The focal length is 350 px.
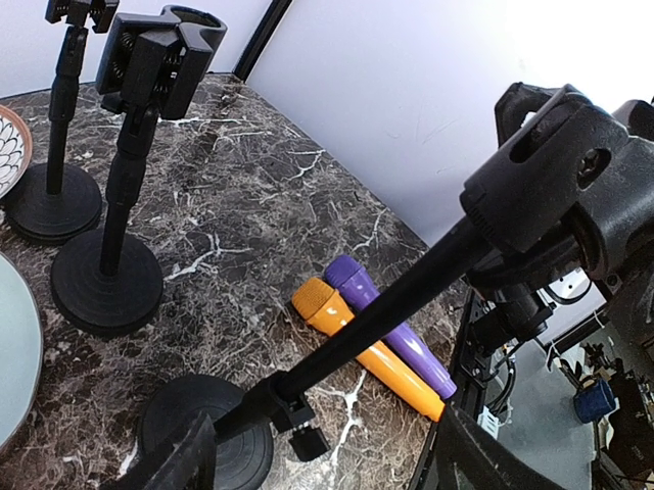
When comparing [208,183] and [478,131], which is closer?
[208,183]

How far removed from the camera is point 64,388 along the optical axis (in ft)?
0.670

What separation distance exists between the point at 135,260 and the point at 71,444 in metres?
0.173

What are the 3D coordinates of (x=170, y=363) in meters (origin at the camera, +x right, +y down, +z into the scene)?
(-0.127, 0.101, 0.271)

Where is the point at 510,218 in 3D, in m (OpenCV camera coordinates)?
(0.048, -0.007, 0.078)

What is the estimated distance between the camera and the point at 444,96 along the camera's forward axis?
2.041 ft

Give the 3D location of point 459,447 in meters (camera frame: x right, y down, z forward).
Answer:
(0.035, 0.051, 0.073)

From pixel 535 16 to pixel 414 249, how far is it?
52.0 centimetres

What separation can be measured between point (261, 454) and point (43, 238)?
0.904 feet

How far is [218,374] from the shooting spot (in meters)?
0.290

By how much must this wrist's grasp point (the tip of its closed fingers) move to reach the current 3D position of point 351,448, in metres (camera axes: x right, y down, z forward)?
(0.030, 0.146, 0.214)

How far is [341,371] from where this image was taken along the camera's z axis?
0.366 m

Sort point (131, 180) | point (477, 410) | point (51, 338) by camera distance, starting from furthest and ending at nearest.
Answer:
point (477, 410), point (51, 338), point (131, 180)

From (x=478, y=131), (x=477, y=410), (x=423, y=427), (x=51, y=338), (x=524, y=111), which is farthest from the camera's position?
(x=478, y=131)

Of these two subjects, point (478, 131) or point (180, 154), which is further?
point (478, 131)

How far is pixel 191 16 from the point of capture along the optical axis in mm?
180

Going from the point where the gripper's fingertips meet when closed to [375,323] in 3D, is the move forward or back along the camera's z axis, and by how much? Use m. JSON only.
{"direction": "forward", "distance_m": 0.020}

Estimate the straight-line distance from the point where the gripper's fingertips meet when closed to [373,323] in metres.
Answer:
0.039

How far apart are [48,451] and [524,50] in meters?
0.847

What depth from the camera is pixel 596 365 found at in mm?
2904

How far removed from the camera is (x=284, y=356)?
1.122 ft

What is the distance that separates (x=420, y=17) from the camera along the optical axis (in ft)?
1.888

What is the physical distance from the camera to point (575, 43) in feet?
1.485

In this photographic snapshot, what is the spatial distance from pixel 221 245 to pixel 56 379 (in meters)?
0.232

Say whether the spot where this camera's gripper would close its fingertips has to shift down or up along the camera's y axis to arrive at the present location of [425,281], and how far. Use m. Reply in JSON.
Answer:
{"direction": "up", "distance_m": 0.044}

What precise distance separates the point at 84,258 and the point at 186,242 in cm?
12.1

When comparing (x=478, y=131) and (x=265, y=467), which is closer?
(x=265, y=467)
